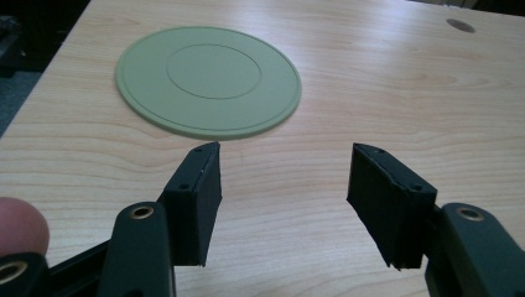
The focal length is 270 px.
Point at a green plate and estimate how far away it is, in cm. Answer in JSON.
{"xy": [208, 82], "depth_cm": 22.6}
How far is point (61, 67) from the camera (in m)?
0.21
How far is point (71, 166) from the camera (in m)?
0.16
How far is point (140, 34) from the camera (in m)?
0.26
